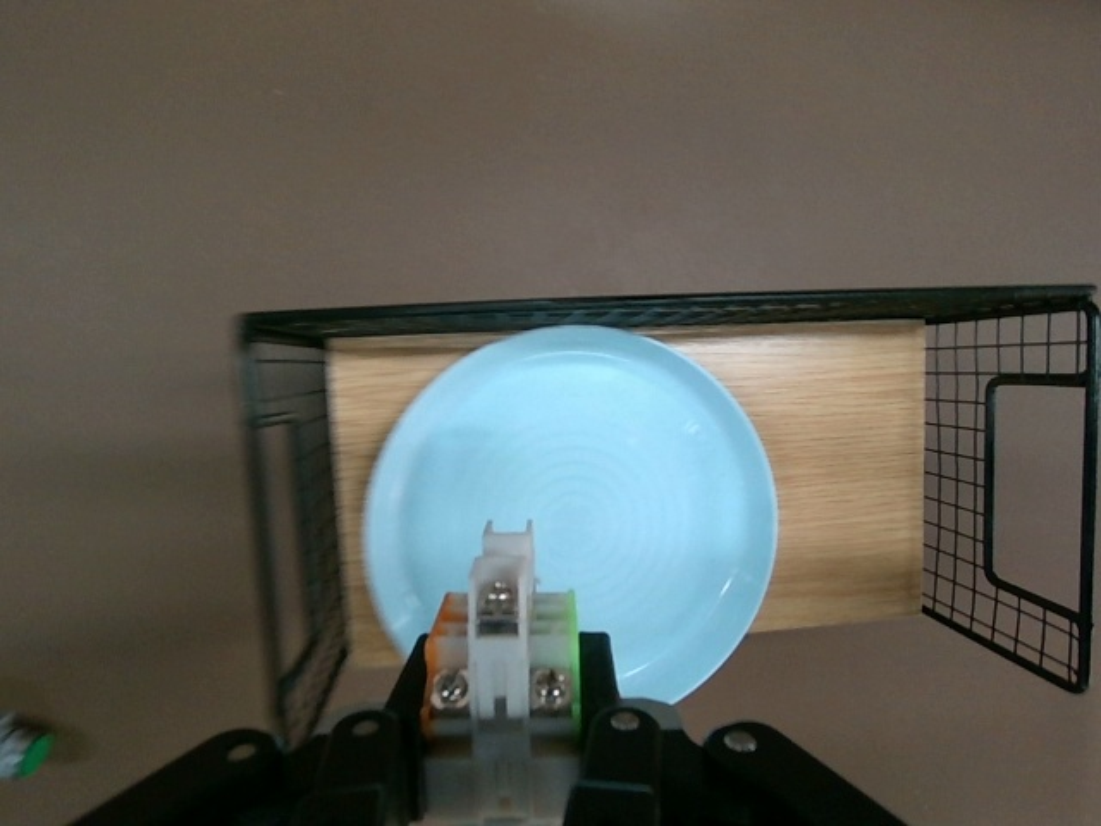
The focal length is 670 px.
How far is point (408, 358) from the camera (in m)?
0.297
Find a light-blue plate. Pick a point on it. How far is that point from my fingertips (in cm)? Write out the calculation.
Where the fingertips would meet: pixel (514, 672), depth ≈ 16.4 cm
Light-blue plate: pixel (587, 431), depth ≈ 30.9 cm
Ahead = object depth - fingertip depth = 30.9 - 16.4 = 14.5 cm
Right of the fingertips ≈ 2.5 cm
Down from the fingertips ≈ -5.7 cm
Distance = sqrt(ahead^2 + right^2 + down^2) = sqrt(14.5^2 + 2.5^2 + (-5.7)^2) = 15.8 cm
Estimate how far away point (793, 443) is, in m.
0.327
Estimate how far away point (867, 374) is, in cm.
32.8
